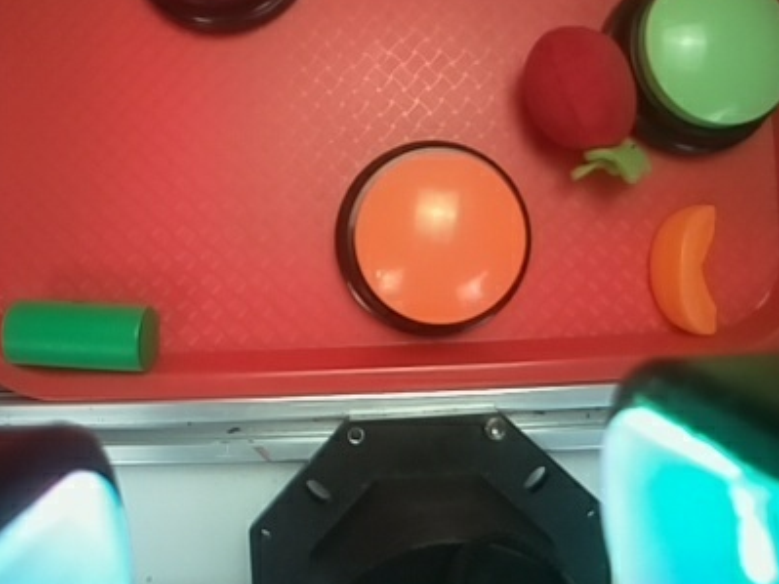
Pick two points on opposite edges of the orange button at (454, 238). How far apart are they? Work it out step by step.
Real size ≈ 8.1 cm
Edges: (336, 238), (530, 238)
Size in the image = 530 - 336 = 194 px
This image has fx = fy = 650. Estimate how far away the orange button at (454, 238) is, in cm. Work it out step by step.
Depth = focal length × real size / size in the image = 650 × 8.1 / 194 = 27.1 cm
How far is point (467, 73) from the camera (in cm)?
30.4
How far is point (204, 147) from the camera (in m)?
0.300
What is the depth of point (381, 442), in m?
0.273
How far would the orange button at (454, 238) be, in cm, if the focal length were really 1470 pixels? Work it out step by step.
Depth = focal length × real size / size in the image = 1470 × 8.1 / 194 = 61.4 cm
